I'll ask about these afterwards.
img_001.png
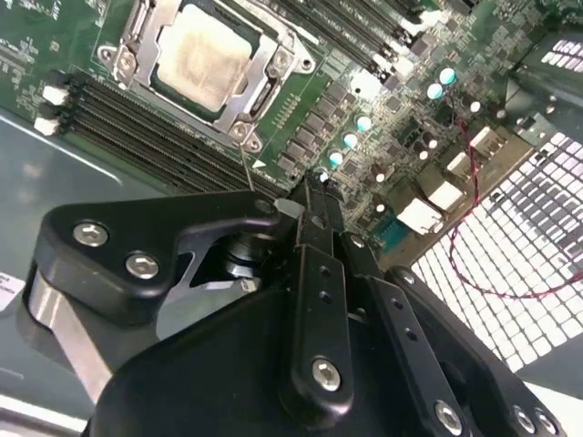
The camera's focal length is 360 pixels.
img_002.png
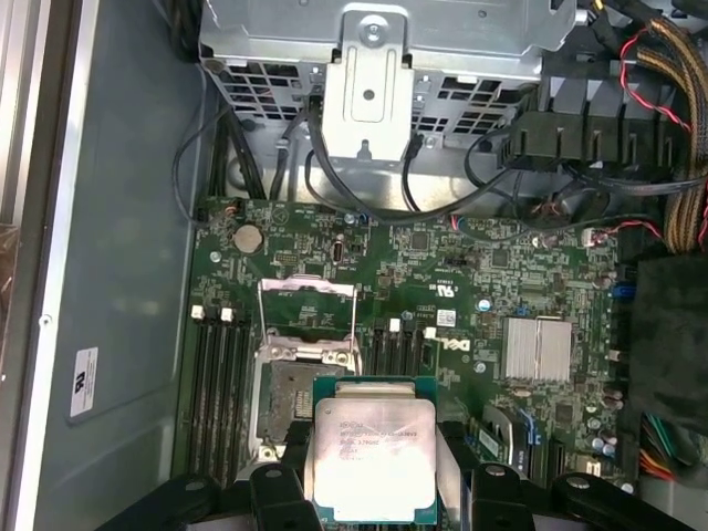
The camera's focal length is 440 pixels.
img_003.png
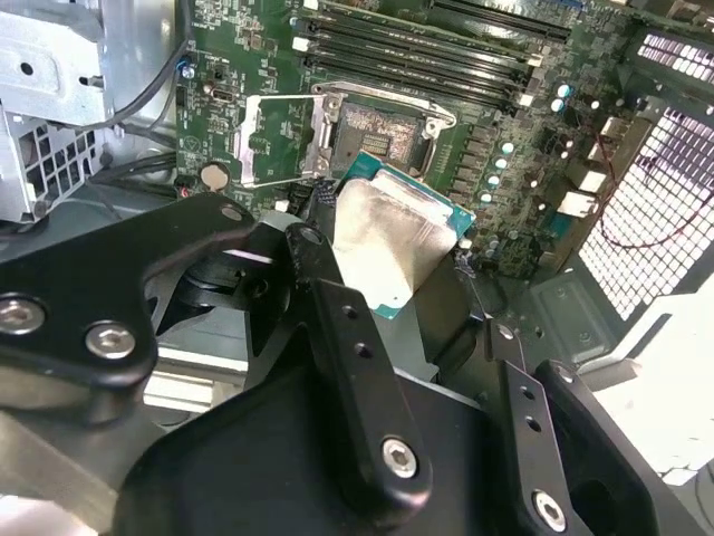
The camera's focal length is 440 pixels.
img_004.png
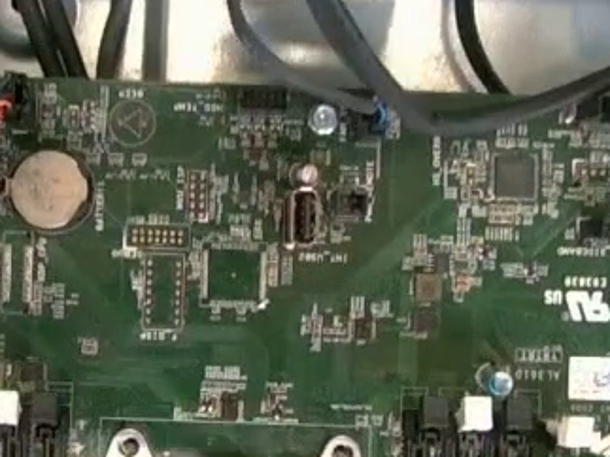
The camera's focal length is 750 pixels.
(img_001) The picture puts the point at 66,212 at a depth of 72 mm.
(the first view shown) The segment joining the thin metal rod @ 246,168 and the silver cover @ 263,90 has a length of 49 mm.
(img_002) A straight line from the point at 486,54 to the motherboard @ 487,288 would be 152 mm long.
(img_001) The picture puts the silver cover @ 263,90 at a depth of 199 mm.
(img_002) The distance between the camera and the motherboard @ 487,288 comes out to 313 mm.
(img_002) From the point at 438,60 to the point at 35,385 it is 245 mm.
